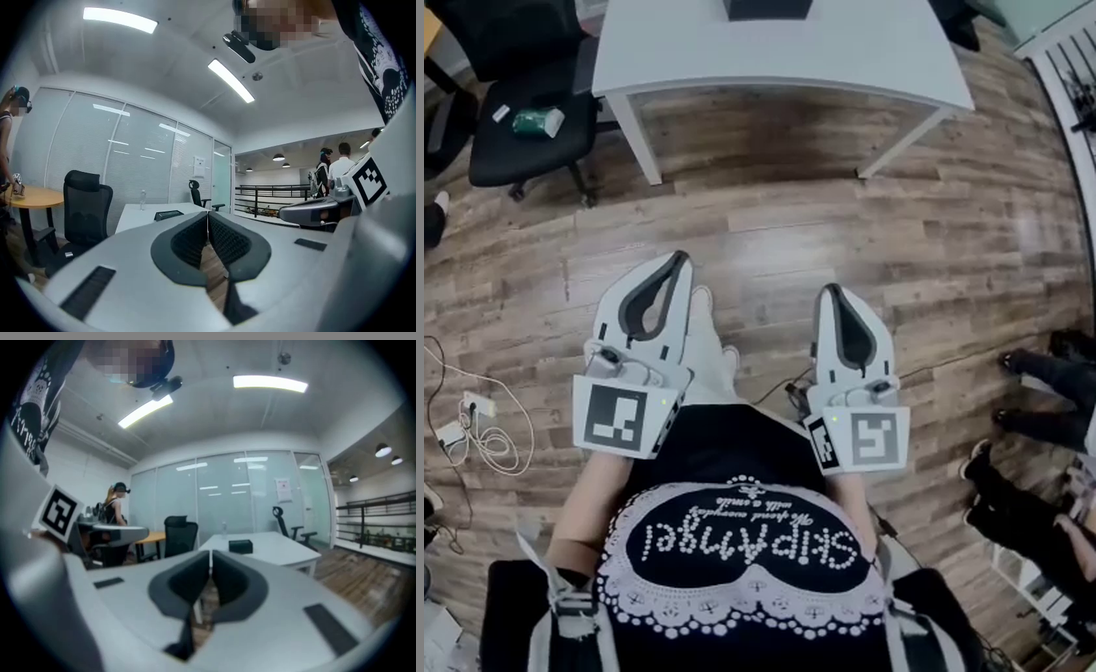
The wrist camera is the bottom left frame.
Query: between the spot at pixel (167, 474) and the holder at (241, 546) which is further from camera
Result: The spot at pixel (167, 474)
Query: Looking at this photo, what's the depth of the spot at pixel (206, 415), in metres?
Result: 2.02 m
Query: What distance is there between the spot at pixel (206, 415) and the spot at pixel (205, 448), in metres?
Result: 0.99 m
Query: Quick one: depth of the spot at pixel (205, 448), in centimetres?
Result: 208 cm
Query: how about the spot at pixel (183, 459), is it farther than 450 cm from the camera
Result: No
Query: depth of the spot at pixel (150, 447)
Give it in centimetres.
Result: 247 cm
